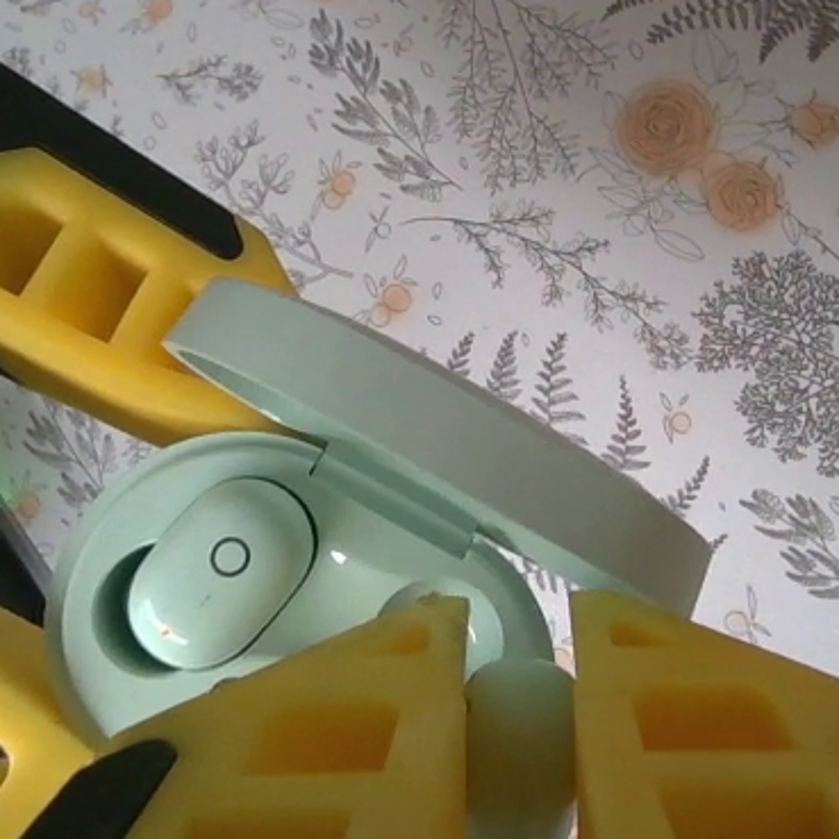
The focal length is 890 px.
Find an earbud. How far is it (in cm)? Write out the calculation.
Pixel: (228, 565)
Edges: (149, 654), (290, 493)
Apparent size = √((290 - 149)² + (654 - 493)²) = 214 px
Physical size ≈ 2.1 cm
Depth = focal length × physical size / apparent size = 890 × 2.1 / 214 = 8.7 cm
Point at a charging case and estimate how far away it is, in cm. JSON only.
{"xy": [424, 478], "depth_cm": 8.8}
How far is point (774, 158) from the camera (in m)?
0.343
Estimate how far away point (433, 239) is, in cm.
37.2
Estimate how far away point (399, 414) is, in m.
0.085
